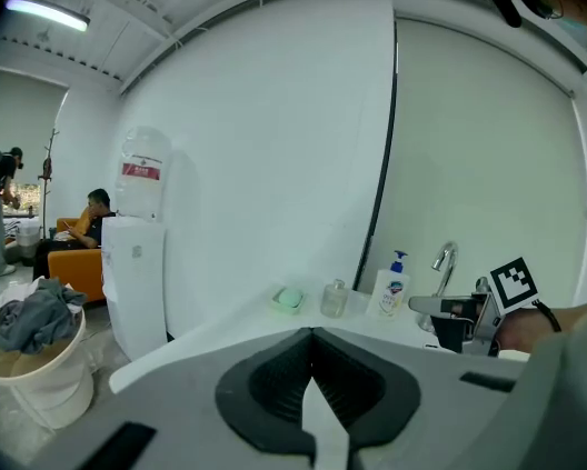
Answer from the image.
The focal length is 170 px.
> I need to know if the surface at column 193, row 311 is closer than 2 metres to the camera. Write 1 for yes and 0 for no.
1
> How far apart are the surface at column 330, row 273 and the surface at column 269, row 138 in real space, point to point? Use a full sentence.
The distance from the surface at column 330, row 273 to the surface at column 269, row 138 is 0.572 metres.
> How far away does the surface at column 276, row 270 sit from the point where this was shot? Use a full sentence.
The surface at column 276, row 270 is at a depth of 0.607 metres.
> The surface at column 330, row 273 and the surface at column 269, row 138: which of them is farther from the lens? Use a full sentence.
Seen from the camera, of the surface at column 330, row 273 and the surface at column 269, row 138 the further one is the surface at column 269, row 138.
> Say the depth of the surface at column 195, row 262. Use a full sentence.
The surface at column 195, row 262 has a depth from the camera of 0.781 metres.
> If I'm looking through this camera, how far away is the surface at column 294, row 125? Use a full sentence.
From where the picture was taken, the surface at column 294, row 125 is about 0.594 metres away.
